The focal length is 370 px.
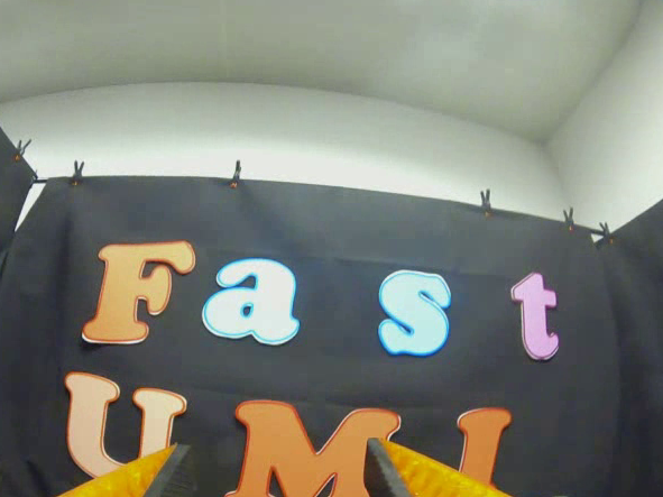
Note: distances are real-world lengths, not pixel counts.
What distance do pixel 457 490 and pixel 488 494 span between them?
1.0 centimetres

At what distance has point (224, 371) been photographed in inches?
21.30

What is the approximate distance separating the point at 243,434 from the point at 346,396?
185 mm

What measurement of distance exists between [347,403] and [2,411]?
716 millimetres

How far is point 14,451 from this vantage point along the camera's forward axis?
0.39m

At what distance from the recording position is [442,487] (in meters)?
0.08

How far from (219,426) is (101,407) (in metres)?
0.23

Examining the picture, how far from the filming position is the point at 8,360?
0.48 m

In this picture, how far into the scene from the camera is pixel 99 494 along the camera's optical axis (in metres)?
0.06

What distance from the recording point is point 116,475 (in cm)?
7.2

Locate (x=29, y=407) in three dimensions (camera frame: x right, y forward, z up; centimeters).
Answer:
(-60.4, 45.4, -35.7)

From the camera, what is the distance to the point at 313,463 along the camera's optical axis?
474mm

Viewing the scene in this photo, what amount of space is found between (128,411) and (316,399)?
1.102 ft

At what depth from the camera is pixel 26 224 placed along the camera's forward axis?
0.64 metres

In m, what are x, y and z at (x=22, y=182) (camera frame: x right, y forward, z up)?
(-0.843, 0.704, 0.250)

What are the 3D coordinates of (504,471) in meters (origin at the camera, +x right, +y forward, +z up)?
(0.366, 0.502, -0.466)

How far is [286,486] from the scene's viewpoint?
1.493 feet

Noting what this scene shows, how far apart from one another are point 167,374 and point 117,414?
0.442 feet
